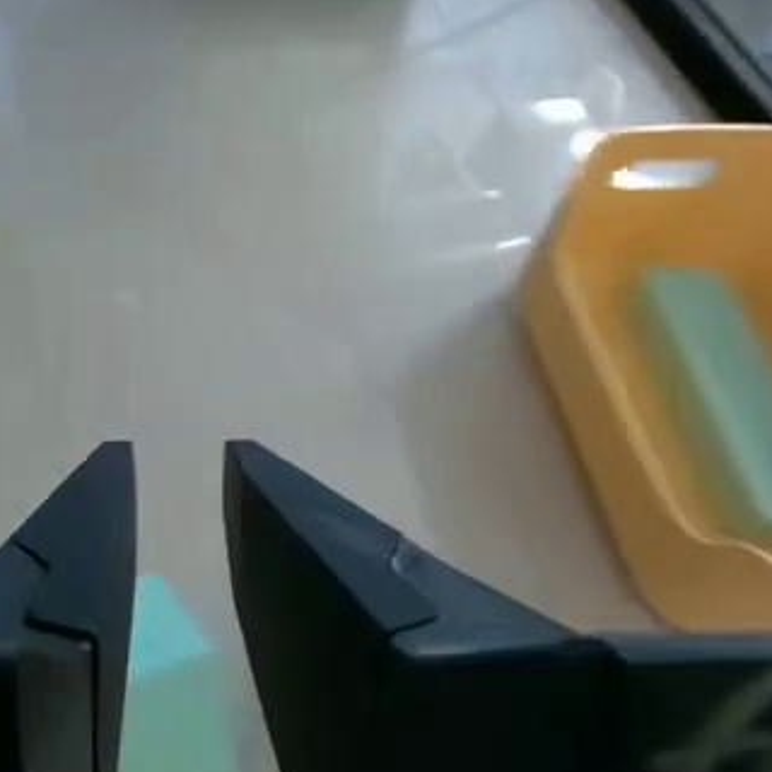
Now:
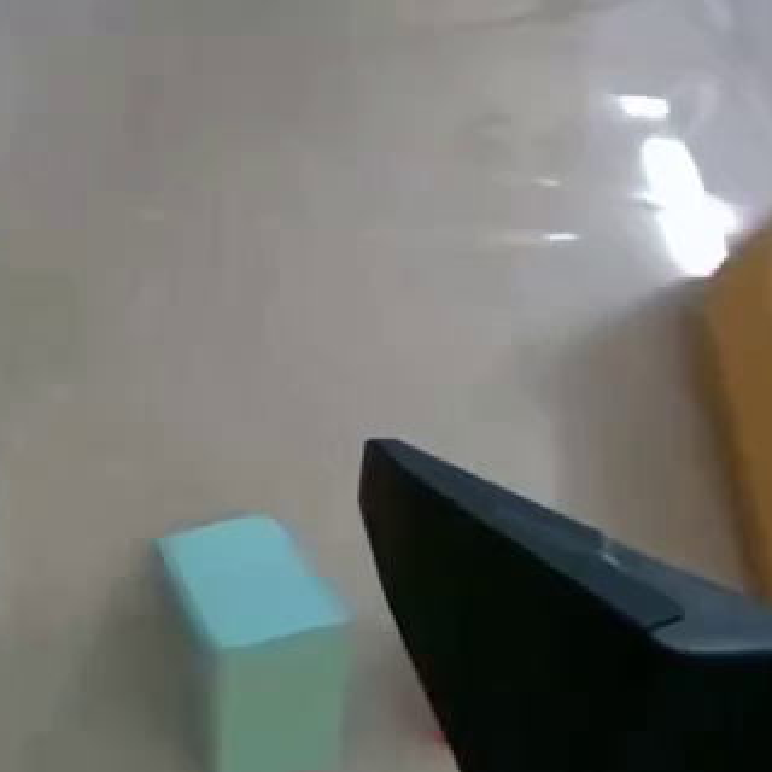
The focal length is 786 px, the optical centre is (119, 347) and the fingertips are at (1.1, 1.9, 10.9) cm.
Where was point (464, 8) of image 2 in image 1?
[293, 78]
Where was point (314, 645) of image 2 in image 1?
[195, 676]
